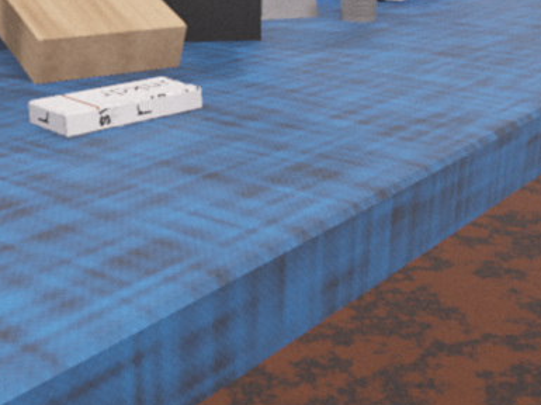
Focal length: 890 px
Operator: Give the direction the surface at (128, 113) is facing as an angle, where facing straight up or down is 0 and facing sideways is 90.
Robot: 90 degrees.
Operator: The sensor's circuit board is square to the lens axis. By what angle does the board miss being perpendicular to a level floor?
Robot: 21 degrees.
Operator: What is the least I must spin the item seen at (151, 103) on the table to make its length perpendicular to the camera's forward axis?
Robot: 45 degrees.
